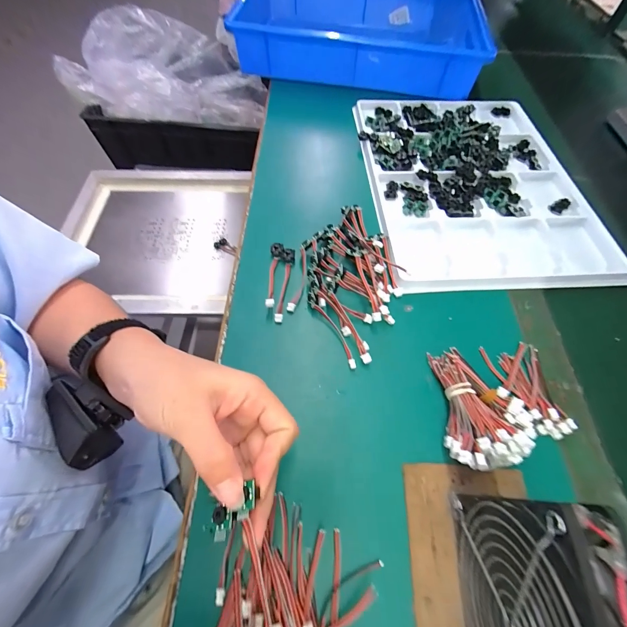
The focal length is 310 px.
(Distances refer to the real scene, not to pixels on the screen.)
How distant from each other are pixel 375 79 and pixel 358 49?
0.217ft

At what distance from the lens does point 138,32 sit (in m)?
0.931

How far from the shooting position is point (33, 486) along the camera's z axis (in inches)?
7.81

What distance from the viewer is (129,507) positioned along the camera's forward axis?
321 millimetres

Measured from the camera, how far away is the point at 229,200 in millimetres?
781

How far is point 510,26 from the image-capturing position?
89.3 centimetres

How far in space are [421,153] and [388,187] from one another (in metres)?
0.079

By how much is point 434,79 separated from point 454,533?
636mm

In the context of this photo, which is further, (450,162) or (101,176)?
(101,176)

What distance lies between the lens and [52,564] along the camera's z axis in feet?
0.756

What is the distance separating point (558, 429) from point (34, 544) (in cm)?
40.2

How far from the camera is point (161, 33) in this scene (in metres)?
0.922

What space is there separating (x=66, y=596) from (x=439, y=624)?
320mm

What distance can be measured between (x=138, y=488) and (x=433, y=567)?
0.291 metres

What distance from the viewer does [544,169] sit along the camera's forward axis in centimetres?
42.9

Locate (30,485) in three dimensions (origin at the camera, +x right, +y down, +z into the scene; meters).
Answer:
(-0.175, 0.106, 0.197)

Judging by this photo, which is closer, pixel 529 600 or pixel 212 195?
pixel 529 600

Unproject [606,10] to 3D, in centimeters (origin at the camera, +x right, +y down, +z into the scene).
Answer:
(78.2, -80.8, 77.5)

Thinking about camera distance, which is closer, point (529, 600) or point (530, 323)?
point (529, 600)

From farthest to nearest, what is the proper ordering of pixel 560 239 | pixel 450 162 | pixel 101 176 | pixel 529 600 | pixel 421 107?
pixel 101 176 > pixel 421 107 > pixel 450 162 > pixel 560 239 > pixel 529 600

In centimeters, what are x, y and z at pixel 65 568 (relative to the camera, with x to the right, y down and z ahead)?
(-19.3, 19.9, 24.9)

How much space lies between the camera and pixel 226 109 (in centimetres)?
97.6

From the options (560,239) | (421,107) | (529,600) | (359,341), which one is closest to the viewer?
(529,600)
